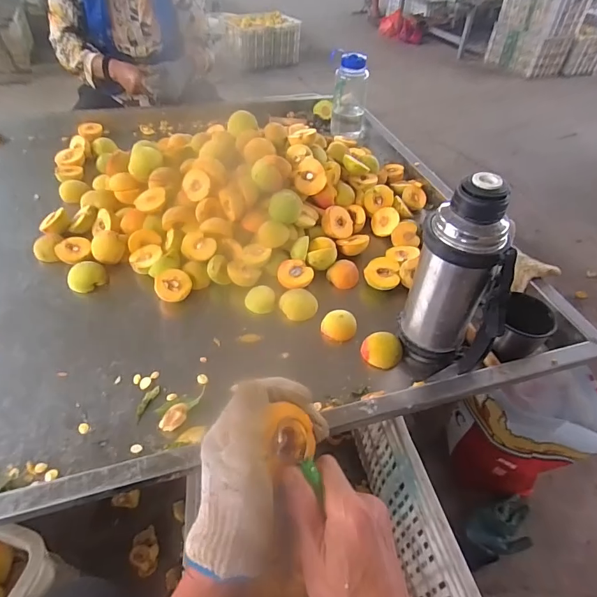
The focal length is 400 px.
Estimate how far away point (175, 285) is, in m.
0.68
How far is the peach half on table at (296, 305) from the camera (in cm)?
68.0
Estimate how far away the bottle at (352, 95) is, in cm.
116.9
